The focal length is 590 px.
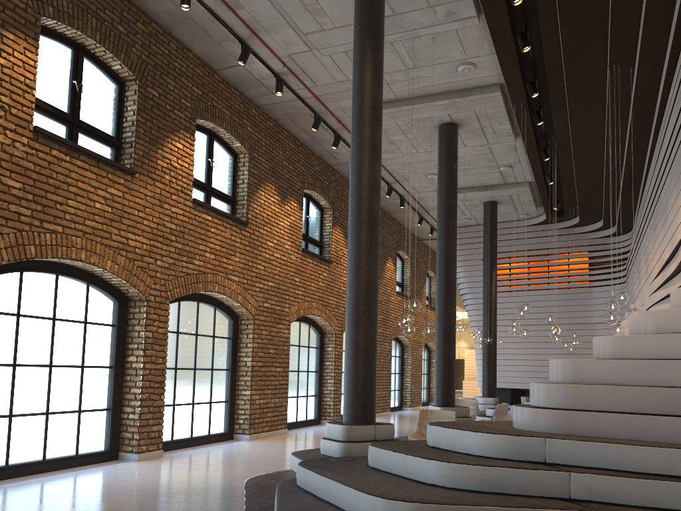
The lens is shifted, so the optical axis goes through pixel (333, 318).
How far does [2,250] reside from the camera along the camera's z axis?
20.0ft

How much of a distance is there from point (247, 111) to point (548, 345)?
38.5 feet

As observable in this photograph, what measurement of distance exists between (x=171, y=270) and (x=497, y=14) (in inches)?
221

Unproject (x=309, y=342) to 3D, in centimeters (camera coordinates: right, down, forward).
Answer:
(-56, 56, 1365)

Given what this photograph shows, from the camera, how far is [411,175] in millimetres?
14498

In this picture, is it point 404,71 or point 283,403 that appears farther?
point 283,403

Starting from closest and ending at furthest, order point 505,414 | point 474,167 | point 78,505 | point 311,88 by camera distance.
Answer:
point 78,505
point 311,88
point 505,414
point 474,167

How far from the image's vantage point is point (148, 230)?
8134mm

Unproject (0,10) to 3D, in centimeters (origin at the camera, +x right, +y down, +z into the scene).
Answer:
(-347, -321, 611)

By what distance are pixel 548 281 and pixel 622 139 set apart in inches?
303

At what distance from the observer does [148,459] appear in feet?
26.5

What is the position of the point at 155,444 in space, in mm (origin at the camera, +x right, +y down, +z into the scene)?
(-2500, 1769, 8247)

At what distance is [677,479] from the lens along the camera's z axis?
343 cm

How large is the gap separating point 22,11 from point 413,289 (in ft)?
51.5

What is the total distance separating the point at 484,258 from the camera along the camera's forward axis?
1590 centimetres

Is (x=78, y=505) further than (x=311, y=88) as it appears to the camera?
No

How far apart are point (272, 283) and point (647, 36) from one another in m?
7.11

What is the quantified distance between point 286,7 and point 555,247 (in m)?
12.8

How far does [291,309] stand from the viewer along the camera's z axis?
12053mm

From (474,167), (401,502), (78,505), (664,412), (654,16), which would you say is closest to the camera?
(401,502)

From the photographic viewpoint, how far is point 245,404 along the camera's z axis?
10.6 m

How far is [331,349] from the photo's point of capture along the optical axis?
46.4 feet

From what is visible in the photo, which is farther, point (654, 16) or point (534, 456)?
point (654, 16)
